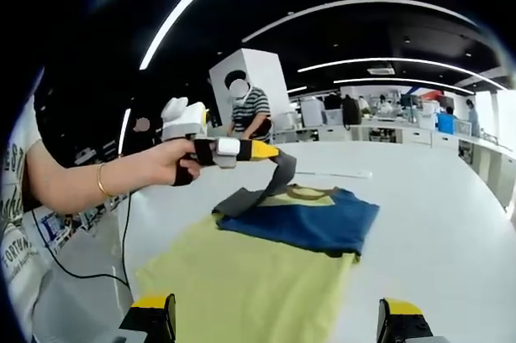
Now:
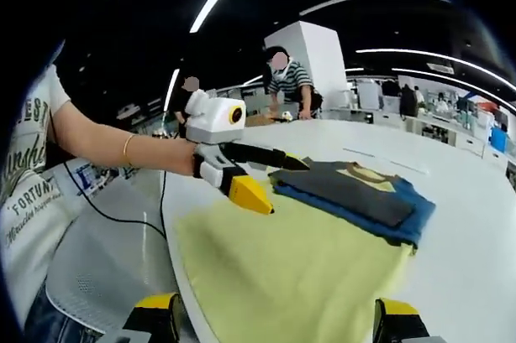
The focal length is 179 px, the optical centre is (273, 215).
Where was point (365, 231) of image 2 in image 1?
[305, 250]
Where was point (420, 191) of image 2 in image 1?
[362, 197]
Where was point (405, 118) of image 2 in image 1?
[349, 128]
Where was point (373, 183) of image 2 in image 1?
[312, 200]
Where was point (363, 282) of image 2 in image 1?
[306, 298]
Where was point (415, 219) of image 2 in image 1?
[357, 226]
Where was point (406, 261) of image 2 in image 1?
[348, 270]
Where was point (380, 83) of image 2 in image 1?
[322, 98]
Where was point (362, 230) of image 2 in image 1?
[301, 249]
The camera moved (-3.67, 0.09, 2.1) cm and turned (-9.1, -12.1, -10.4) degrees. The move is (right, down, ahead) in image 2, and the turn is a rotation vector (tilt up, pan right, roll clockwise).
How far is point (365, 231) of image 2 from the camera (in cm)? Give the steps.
Same point in image 1: (305, 250)
Lens distortion: too large to triangulate
Estimated depth: about 23.7 cm
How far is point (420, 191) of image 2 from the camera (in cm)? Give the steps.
Same point in image 1: (362, 197)
Lens distortion: too large to triangulate
Estimated depth: about 28.7 cm
